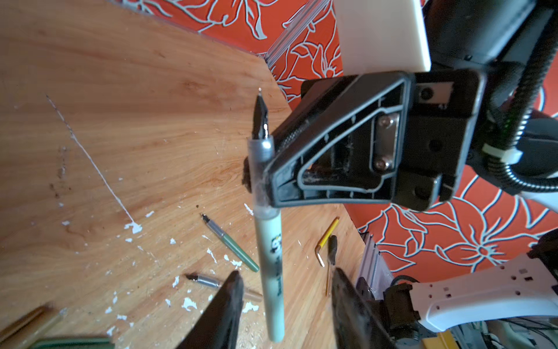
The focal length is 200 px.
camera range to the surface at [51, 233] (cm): 18.4
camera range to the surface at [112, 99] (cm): 27.6
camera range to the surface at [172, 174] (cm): 29.2
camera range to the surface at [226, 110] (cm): 44.2
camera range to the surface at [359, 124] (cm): 8.7
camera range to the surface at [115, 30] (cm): 32.5
